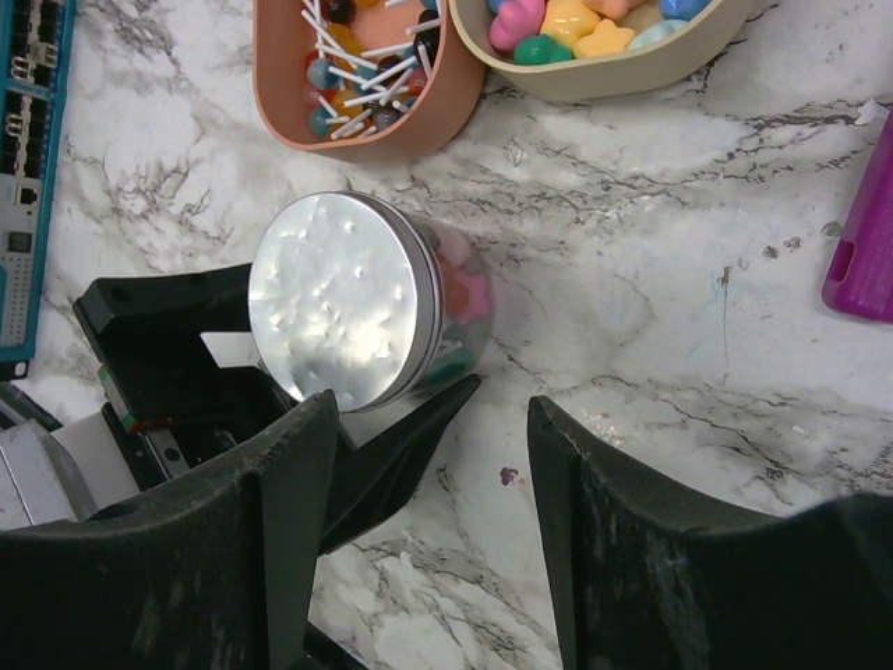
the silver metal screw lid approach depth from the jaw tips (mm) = 62
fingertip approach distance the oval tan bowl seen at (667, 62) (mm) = 100
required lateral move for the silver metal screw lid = left
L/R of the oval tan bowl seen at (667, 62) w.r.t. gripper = right
